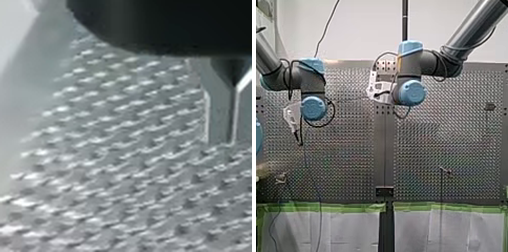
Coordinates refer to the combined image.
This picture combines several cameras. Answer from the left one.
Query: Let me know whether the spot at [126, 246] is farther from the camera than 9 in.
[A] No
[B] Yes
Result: [B] Yes
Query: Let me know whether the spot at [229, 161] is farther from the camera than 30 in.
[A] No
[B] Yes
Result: [A] No
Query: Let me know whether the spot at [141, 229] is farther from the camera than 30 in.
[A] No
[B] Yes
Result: [A] No
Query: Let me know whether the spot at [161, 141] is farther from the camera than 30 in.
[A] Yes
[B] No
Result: [B] No
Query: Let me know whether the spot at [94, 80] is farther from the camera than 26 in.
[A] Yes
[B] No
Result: [B] No
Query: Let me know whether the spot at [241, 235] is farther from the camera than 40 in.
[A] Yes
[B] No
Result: [B] No
